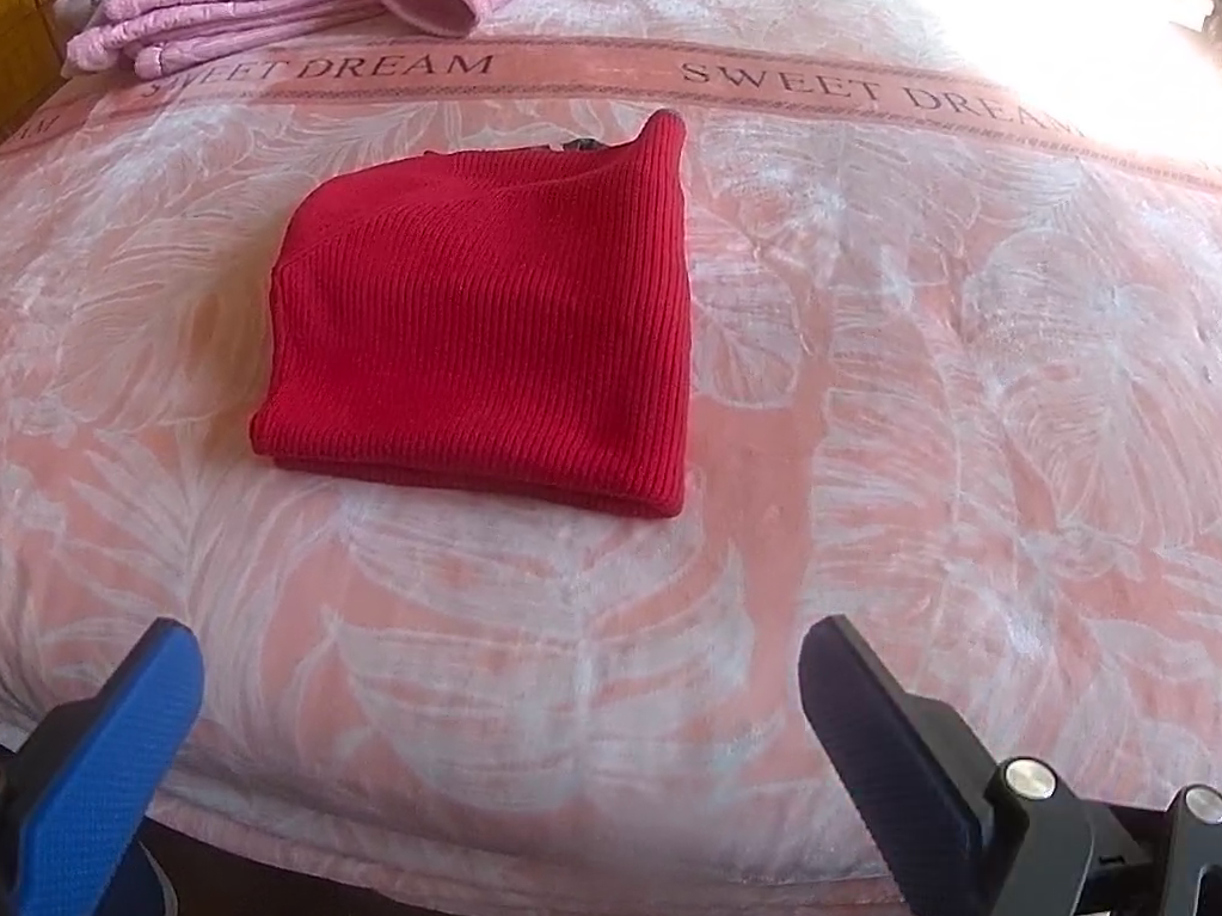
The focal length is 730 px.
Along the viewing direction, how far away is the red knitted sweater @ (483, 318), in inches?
14.5 in or so.

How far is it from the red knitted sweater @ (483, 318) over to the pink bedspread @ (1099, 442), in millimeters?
I'd say 358 mm.

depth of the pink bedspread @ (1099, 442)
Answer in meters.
About 0.313 m.

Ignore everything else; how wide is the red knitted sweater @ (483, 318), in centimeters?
Just about 22.0 cm.

